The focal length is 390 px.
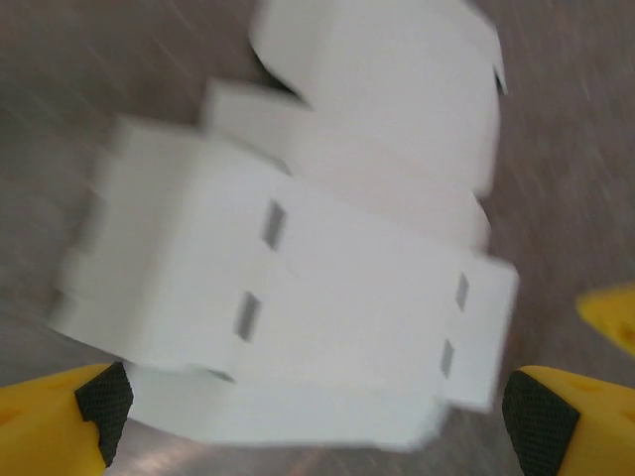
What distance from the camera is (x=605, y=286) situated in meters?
0.420

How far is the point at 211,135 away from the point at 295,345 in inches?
4.50

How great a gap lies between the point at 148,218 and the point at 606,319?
0.843 ft

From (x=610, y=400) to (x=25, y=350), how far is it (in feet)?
0.649

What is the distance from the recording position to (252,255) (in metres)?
0.182

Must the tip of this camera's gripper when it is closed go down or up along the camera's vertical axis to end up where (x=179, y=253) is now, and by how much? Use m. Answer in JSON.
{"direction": "up", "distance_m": 0.029}

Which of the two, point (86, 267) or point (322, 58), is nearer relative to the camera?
point (86, 267)

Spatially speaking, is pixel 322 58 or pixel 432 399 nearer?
pixel 322 58

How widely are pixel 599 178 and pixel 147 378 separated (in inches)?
18.11

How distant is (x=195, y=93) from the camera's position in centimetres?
19.4

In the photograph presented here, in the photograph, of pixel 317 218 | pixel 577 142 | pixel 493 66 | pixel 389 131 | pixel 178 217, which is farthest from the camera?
pixel 577 142

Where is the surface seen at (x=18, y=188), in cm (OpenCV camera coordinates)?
(-12.1, -2.1, 15.9)

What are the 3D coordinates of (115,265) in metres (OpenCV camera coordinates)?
(-0.084, 0.011, 0.165)

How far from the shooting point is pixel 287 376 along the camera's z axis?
0.194 metres

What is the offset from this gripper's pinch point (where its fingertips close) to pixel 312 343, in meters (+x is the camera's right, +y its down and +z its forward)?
(-0.001, 0.019, 0.106)

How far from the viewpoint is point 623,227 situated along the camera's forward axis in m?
0.439

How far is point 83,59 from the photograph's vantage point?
169 mm

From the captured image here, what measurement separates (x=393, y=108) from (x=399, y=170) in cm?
3.7

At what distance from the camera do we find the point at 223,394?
7.18 inches

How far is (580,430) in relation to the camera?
6.8 cm

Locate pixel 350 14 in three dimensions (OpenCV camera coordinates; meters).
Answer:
(0.021, -0.126, 0.217)

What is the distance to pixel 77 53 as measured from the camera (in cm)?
16.8

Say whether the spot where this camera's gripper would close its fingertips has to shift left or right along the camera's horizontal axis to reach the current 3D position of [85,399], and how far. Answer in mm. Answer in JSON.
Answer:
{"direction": "left", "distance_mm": 46}

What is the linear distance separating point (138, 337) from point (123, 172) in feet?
0.249

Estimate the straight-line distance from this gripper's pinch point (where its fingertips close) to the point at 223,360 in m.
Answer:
0.095

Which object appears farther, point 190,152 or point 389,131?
point 389,131

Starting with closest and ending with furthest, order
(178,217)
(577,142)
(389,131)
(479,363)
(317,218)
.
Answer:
(178,217) → (317,218) → (389,131) → (479,363) → (577,142)
